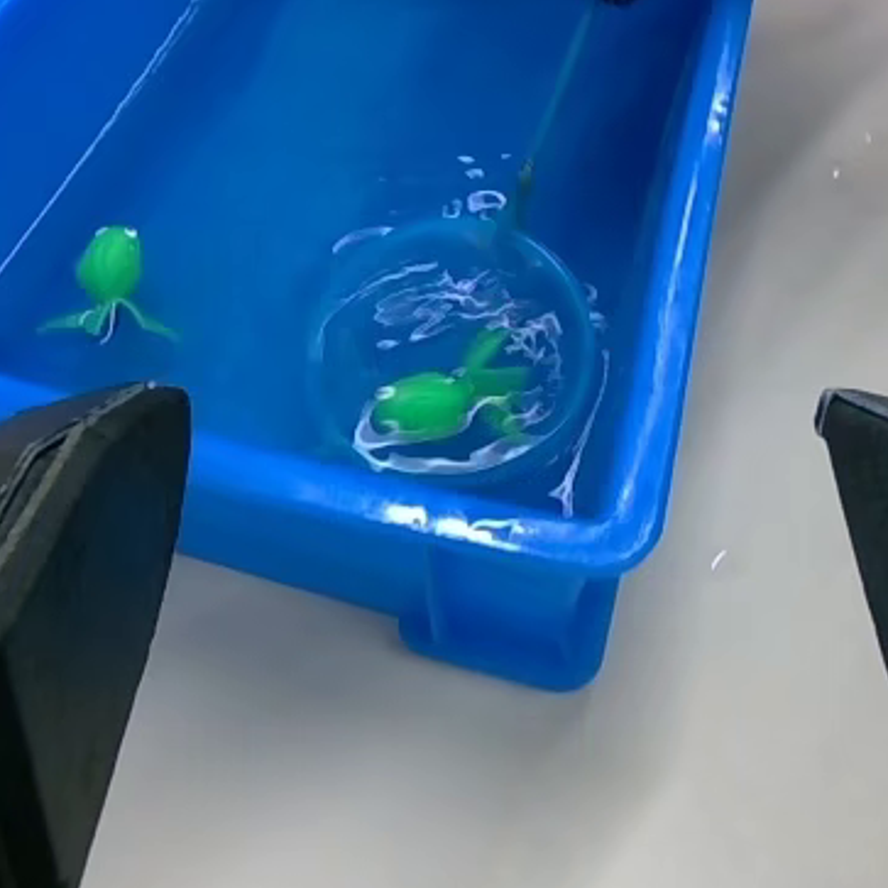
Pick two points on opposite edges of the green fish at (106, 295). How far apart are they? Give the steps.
Real span ≈ 2.8 cm
Edge pixels: (105, 229), (108, 336)
Span in the image = √((108 − 105)² + (336 − 229)²) = 107 px
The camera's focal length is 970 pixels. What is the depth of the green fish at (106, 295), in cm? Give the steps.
Depth = focal length × real span / span in the image = 970 × 2.8 / 107 = 25.4 cm
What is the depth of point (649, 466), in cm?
16.9
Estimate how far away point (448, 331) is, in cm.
25.4
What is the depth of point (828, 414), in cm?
10.0
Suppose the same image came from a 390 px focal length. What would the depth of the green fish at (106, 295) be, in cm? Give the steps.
Depth = focal length × real span / span in the image = 390 × 2.8 / 107 = 10.2 cm
